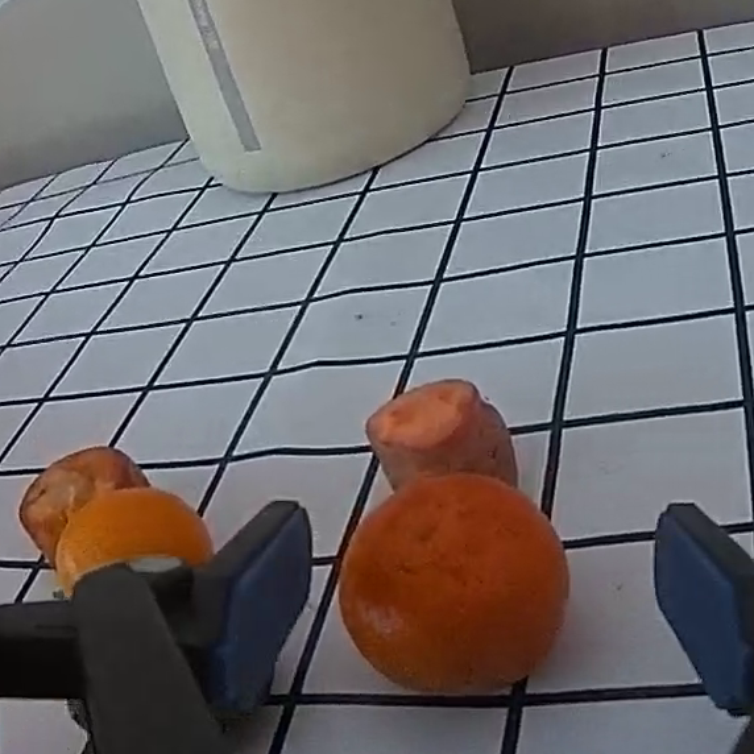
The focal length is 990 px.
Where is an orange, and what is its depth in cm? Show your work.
Position in the image: (452, 583)
Opposite edges: (339, 582), (568, 582)
Size in pixels = 568 − 339 = 229 px
Real size ≈ 4.1 cm
Depth = focal length × real size / size in pixels = 990 × 4.1 / 229 = 17.7 cm
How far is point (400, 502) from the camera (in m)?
0.178
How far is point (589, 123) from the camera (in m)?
0.392
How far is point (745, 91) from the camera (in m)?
0.380
